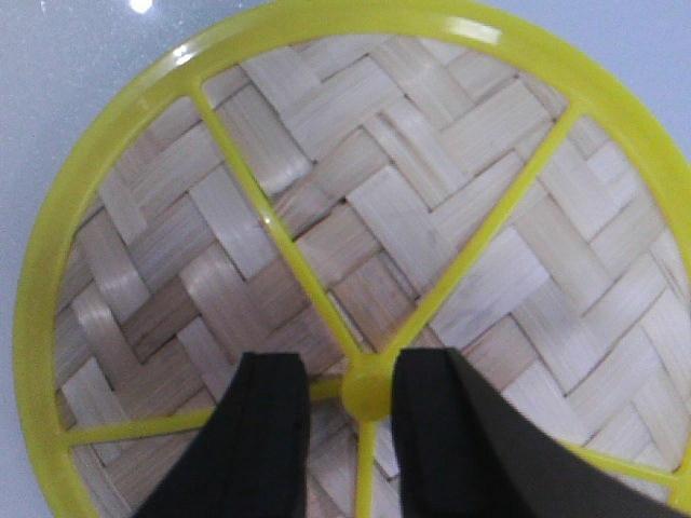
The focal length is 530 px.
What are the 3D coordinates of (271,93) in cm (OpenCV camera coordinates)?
(-2.0, -4.4, 15.3)

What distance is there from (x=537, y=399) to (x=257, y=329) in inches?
3.04

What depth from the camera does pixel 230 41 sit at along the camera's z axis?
15.8 cm

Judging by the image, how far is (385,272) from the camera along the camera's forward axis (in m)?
0.141

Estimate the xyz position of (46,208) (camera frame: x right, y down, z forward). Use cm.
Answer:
(-8.9, -1.1, 16.2)

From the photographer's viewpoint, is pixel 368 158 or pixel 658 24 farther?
pixel 658 24

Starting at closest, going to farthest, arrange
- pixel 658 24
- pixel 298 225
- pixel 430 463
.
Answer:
pixel 430 463
pixel 298 225
pixel 658 24

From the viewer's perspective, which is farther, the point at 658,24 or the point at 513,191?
the point at 658,24

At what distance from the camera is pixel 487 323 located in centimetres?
14.1

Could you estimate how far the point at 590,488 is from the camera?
0.069 m

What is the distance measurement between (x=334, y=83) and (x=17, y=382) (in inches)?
5.13

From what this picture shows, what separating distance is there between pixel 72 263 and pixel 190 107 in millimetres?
59

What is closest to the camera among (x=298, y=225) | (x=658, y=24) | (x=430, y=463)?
(x=430, y=463)

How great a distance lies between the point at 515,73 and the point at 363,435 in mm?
110

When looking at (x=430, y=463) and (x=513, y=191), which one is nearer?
(x=430, y=463)

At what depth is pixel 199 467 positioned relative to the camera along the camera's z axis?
78 mm

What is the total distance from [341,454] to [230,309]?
0.049m

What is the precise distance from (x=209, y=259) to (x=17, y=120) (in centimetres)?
9.3

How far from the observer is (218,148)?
0.499 ft

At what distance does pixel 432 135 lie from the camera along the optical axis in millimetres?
149

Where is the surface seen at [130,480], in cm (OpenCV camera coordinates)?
(-6.1, 6.7, 15.4)

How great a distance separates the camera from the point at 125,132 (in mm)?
160

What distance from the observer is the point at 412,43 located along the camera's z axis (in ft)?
0.509
